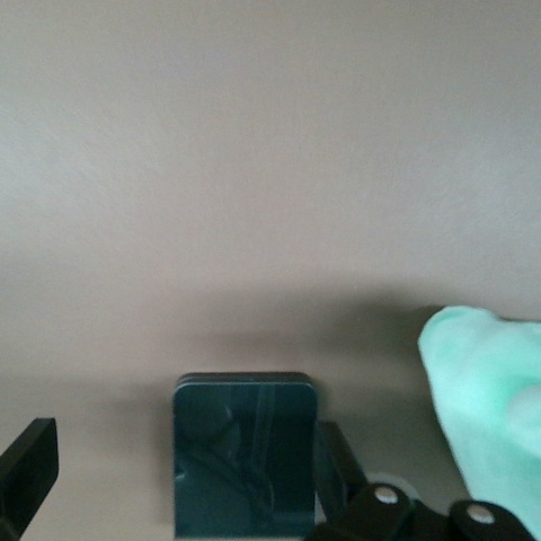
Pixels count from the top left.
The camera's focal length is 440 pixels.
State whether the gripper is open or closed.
The gripper is open.
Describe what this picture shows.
A dark, glossy rectangular object with rounded corners sits between black gripper fingers over a plain pale surface, with a soft mint-green item at the right.
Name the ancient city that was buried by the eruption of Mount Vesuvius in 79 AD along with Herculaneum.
Pompeii
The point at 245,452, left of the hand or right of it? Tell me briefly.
Hmm, right.
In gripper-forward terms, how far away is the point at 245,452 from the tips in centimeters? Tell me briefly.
Still 5 centimeters.
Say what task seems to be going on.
Picking up or placing a dark, glossy object
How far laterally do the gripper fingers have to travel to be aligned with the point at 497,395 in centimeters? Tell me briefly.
Looks like 11 centimeters to the right.
